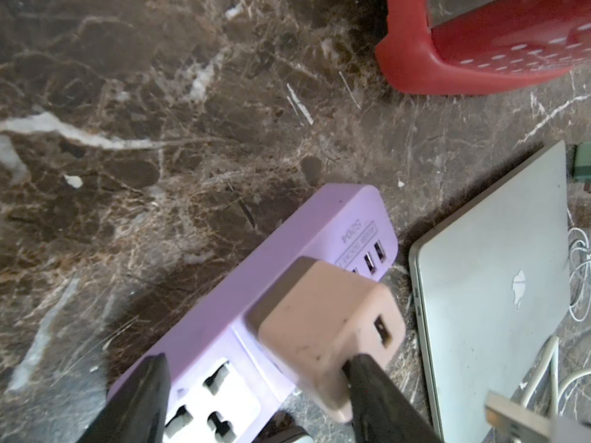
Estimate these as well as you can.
nearest to gripper (the brownish adapter block | the purple plastic power strip) - the brownish adapter block
